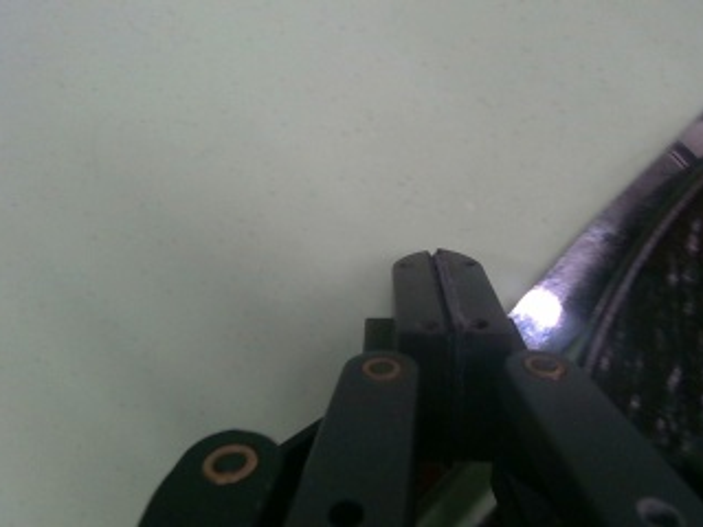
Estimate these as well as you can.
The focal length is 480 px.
At what distance from the camera does the blade at (635,203) appear? A rough figure will do.
11 cm
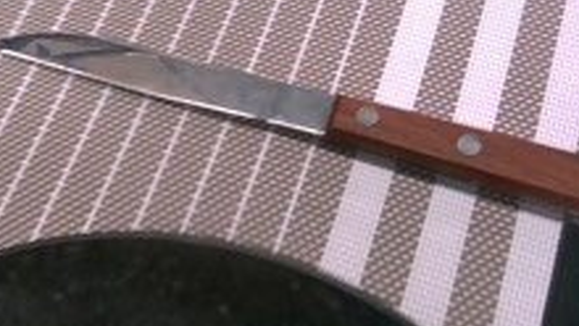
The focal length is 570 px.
At what distance from the camera does the knife at (359,124) appear? A rough figure will do.
16 cm
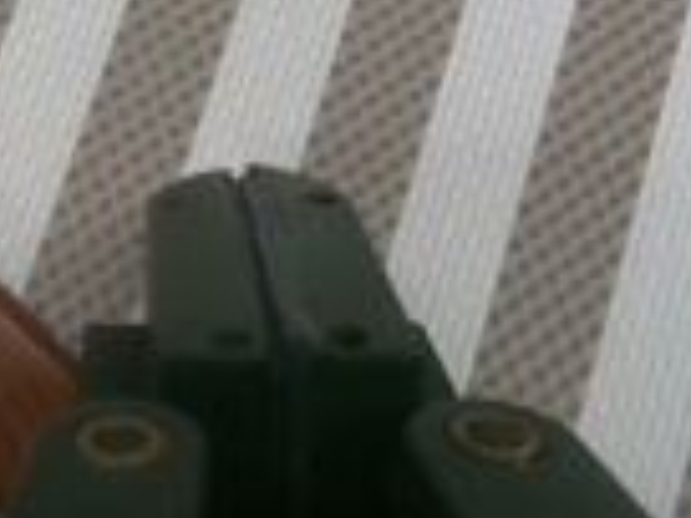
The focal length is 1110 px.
At what distance from the camera does the spot at pixel (104,195) appear? A rough figure will do.
11 cm
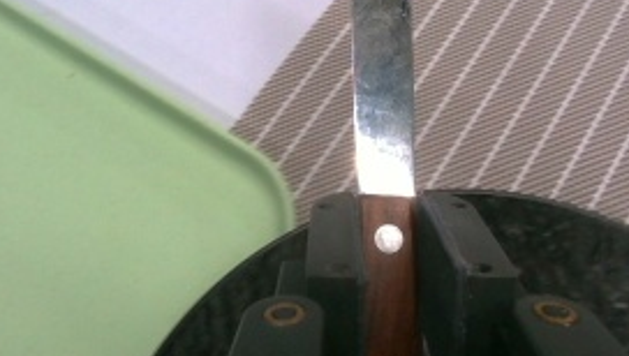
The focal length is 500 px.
At what distance from the camera does the spot at pixel (583,45) appear? A rough figure will do.
19 cm
